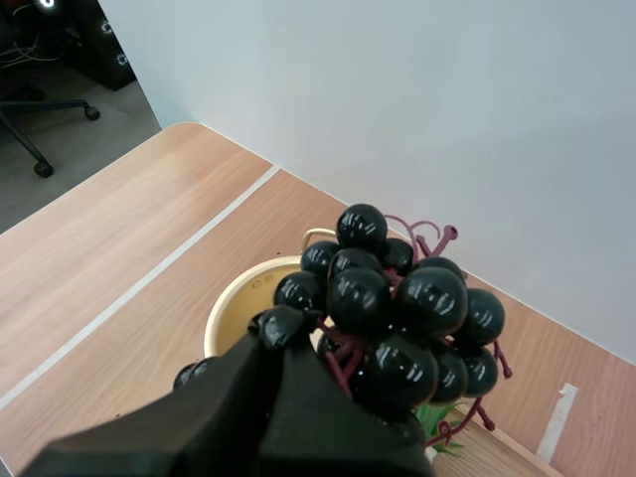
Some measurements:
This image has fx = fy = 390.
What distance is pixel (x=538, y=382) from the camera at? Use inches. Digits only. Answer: 15.1
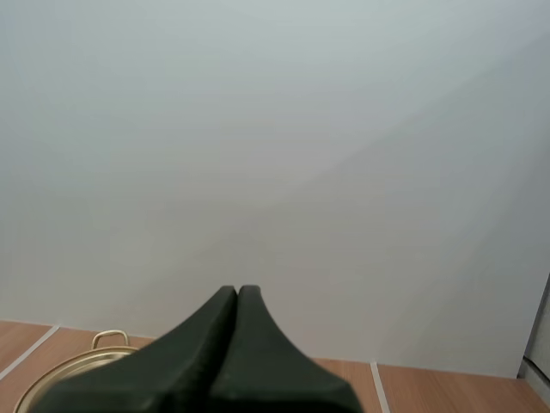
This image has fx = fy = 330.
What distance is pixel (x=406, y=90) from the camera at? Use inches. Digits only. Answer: 18.7
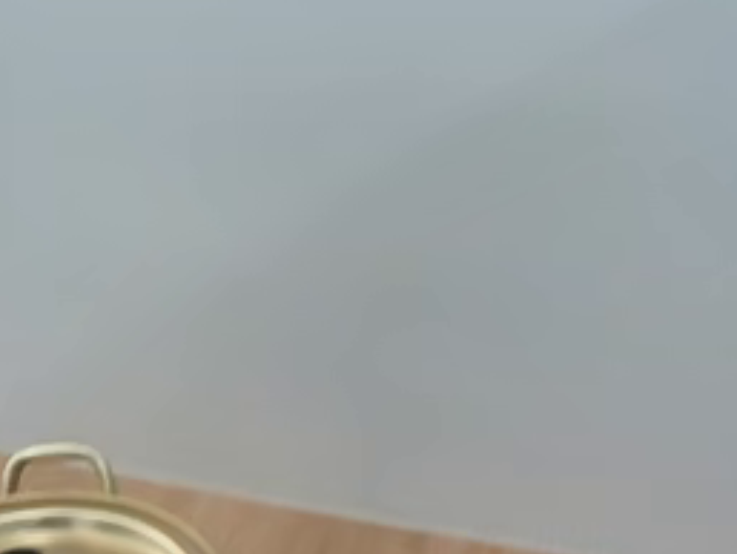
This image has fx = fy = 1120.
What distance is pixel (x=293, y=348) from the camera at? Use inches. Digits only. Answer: 23.7
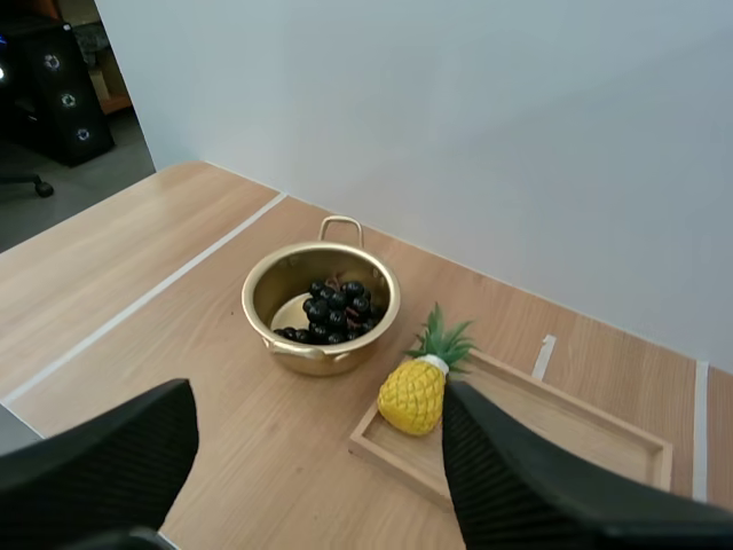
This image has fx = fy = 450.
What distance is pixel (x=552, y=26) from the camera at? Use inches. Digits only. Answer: 15.5
